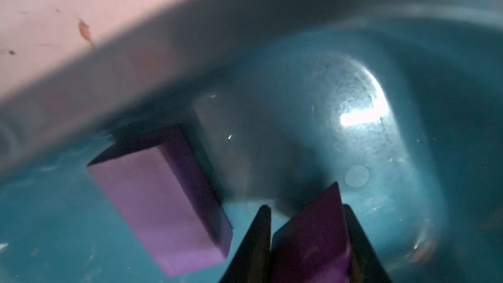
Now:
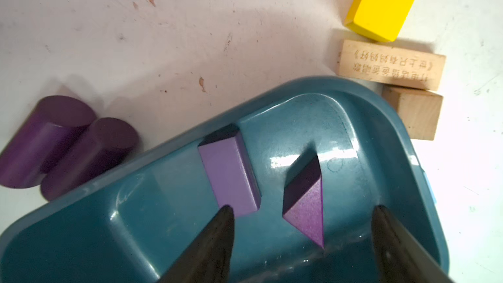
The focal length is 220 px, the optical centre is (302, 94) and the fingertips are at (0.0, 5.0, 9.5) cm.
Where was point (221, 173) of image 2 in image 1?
[146, 210]
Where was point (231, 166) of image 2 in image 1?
[161, 196]
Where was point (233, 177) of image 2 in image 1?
[169, 215]
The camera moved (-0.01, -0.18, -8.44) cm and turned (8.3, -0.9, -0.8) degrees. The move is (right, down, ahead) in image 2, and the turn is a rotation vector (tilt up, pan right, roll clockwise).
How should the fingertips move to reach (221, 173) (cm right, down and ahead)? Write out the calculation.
Match in image 1: (146, 210)
Lens distortion: small
Without the rotation = (146, 210) rotated by (-8.3, 0.9, 0.8) degrees = (135, 250)
Shift in x = 135 - 221 = -86 px
Pixels from centre = 135 - 302 = -167 px
Depth = (focal length · move right - pixels from centre · move ahead) / shift = (220 · (-0.01) - (-167) · (-8.44)) / (-86) = (-2.2 - 1409.48) / (-86) = -1411.68 / (-86) = 16.4 cm
Right of the camera ≈ -6.0 cm
Down from the camera ≈ 5.5 cm
From the fingertips = (right, down, depth) - fingertips = (-6.0, 5.5, 16.4) - (0.0, 5.0, 9.5) = (-6.0, 0.5, 6.9) cm
Between the fingers? no
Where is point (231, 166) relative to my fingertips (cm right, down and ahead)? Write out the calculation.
Match in image 1: (161, 196)
Lens distortion: small
Without the rotation = (161, 196) rotated by (-8.3, 0.9, 0.8) degrees = (153, 234)
Shift in x = 153 - 231 = -78 px
Pixels from centre = 153 - 302 = -149 px
Depth = (focal length · move right - pixels from centre · move ahead) / shift = (220 · (-0.01) - (-149) · (-8.44)) / (-78) = (-2.2 - 1257.56) / (-78) = -1259.76 / (-78) = 16.2 cm
Right of the camera ≈ -5.3 cm
Down from the camera ≈ 5.0 cm
From the fingertips = (right, down, depth) - fingertips = (-5.3, 5.0, 16.2) - (0.0, 5.0, 9.5) = (-5.3, 0.0, 6.7) cm
Between the fingers? no
